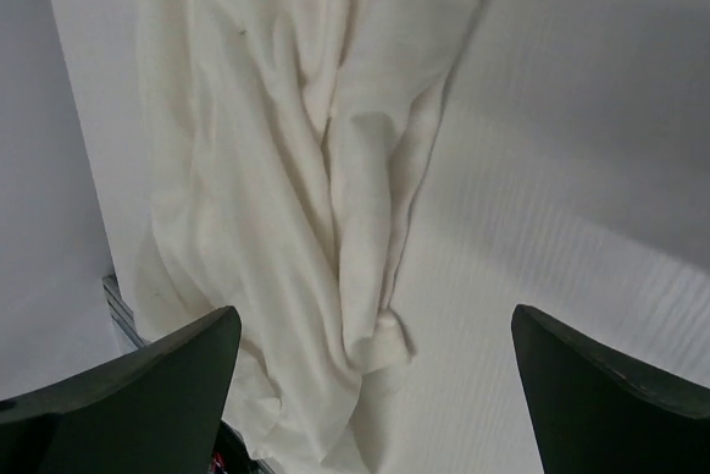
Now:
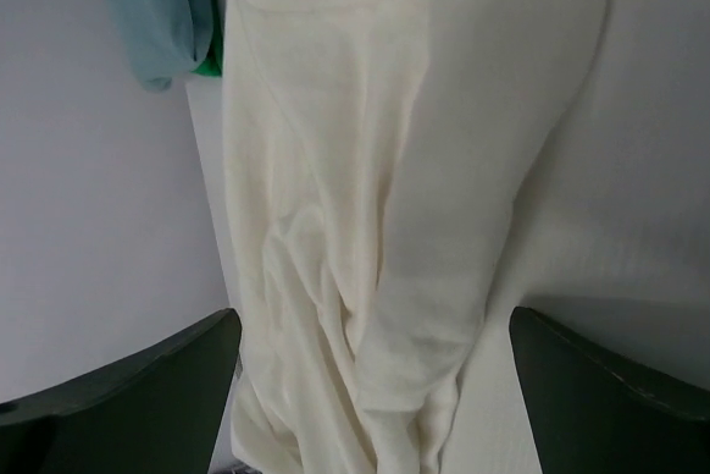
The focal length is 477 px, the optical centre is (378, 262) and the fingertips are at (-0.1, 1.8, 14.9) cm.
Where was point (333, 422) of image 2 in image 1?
[286, 211]
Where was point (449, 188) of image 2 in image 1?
out of view
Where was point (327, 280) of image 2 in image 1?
[281, 40]
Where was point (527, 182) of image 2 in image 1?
out of view
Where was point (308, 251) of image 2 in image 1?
[260, 1]
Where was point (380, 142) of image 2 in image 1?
out of view
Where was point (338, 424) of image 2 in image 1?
[293, 215]
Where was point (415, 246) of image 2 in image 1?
out of view
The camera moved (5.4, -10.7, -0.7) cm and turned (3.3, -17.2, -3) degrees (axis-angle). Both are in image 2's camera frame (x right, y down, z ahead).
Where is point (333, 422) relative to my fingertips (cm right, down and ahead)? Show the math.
Match in image 1: (286, 211)
Lens distortion: small
With the camera's turn undone = (286, 211) rotated by (-3.3, 17.2, 3) degrees = (433, 238)
Shift in y = 238 - 422 = -184 px
Pixels from centre = 238 - 262 = -24 px
Depth = (focal length × move down - pixels from centre × move ahead) / shift = (477 × (-10.7) - (-24) × (-0.7)) / (-184) = (-5103.9 - 16.8) / (-184) = -5120.7 / (-184) = 27.8 cm
Right of the camera = (x - centre x) × depth / focal length = (333 - 378) × 27.8 / 477 = -2.6 cm
Down from the camera = (y - centre y) × depth / focal length = (422 - 262) × 27.8 / 477 = 9.3 cm
Offset = (right, down, depth) - fingertips = (-2.6, 9.3, 27.8) - (-0.1, 1.8, 14.9) = (-2.5, 7.5, 12.9) cm
Is that point where the fingertips would close? no
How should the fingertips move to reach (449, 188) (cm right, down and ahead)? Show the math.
Match in image 1: out of view, so can't triangulate
Depth by eye ≈ 15.9 cm
Right of the camera = (x - centre x) × depth / focal length = (449 - 378) × 15.9 / 477 = 2.4 cm
Down from the camera = (y - centre y) × depth / focal length = (188 - 262) × 15.9 / 477 = -2.5 cm
Offset = (right, down, depth) - fingertips = (2.4, -2.5, 15.9) - (-0.1, 1.8, 14.9) = (2.5, -4.3, 1.0) cm
Is that point where the fingertips would close? no
